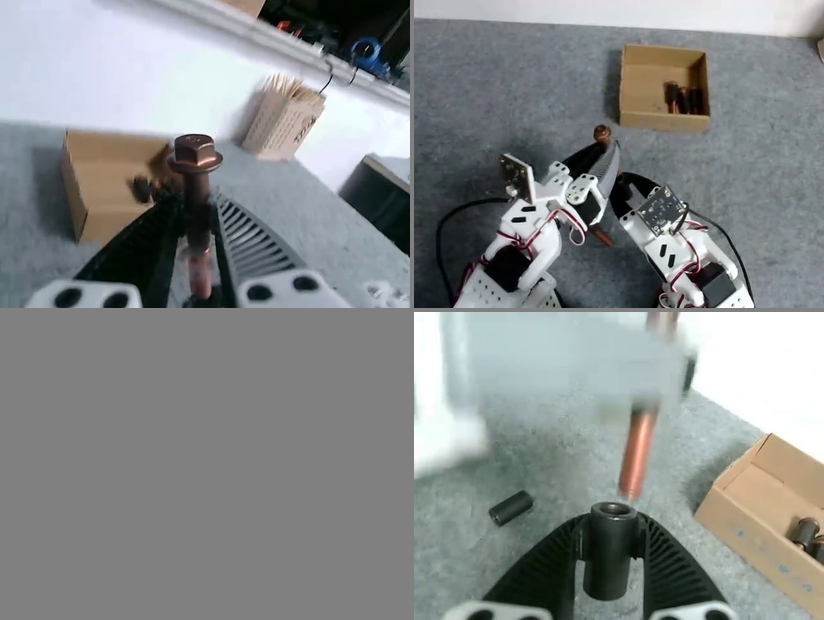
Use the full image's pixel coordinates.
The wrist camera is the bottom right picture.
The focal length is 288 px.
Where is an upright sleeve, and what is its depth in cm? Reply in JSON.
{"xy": [609, 556], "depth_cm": 11.6}
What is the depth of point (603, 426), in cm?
37.6
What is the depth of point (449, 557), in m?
0.221
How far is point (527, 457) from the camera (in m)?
0.309
